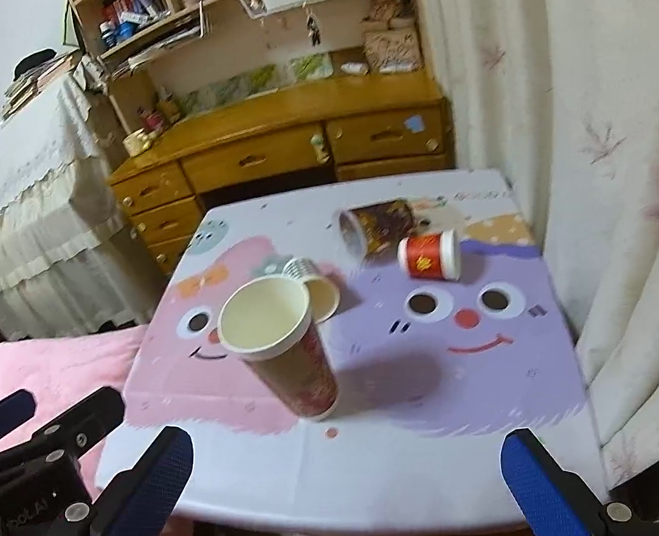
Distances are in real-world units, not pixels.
### Give an estimate of the distance between pixel (328, 103) and pixel (91, 220).
That's roughly 1.38 meters.

### Report the depth value at pixel (30, 289).
I'd estimate 1.97 meters.

### farther from camera: pixel (93, 117) or pixel (209, 466)?
Looks like pixel (93, 117).

### what is distance of pixel (376, 137) to the camera
Approximately 1.48 meters.

### Out of pixel (91, 220) and pixel (275, 418), which one is the farther away?
I'd go with pixel (91, 220).

### Please determine how far apart pixel (376, 137) and pixel (275, 418) are.
Best guess: 1.24 meters.

### How far does pixel (328, 103) lie from the point of view of this shot?
Its depth is about 1.54 meters.

